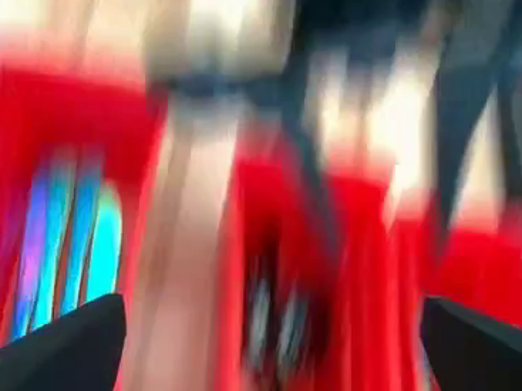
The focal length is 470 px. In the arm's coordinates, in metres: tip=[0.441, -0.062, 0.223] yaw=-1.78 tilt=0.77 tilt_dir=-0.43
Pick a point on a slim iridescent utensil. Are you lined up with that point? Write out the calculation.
Slim iridescent utensil: at (63, 161)
Spot straight below the gripper: (177, 387)
Gap right in the picture: about -0.095 m
Gap up in the picture: about 0.157 m
Picture right, in the arm's axes = (cos(yaw), sin(yaw)) = (cos(-1.78), sin(-1.78)) = (-0.208, -0.978)
Picture up, in the arm's axes = (-sin(yaw), cos(yaw)) = (0.978, -0.208)
Move = gap right * picture right + gap up * picture up = -0.095 * (-0.208, -0.978) + 0.157 * (0.978, -0.208) = (0.173, 0.060) m
Target = tip + move = (0.441, -0.062) + (0.173, 0.060) = (0.614, -0.002) m
Length of the move = sqrt(0.173^2 + 0.060^2) = 0.183 m
Lined up (within 0.02 m)? 0.183 >= 0.02, so no
